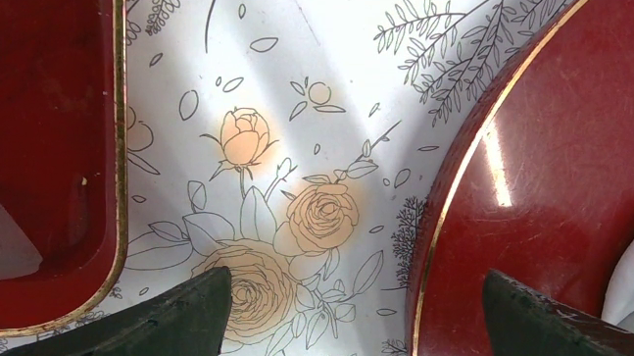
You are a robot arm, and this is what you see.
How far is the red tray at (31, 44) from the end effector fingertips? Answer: 11.7 centimetres.
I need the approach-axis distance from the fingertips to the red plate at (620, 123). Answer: 7.1 centimetres forward.
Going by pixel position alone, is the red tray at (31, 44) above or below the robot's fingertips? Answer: In the 2D image, the red tray at (31, 44) is above the robot's fingertips.
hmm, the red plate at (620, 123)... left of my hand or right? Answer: Going by the photo, right.
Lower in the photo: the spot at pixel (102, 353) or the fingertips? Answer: The spot at pixel (102, 353) is lower in the photo.
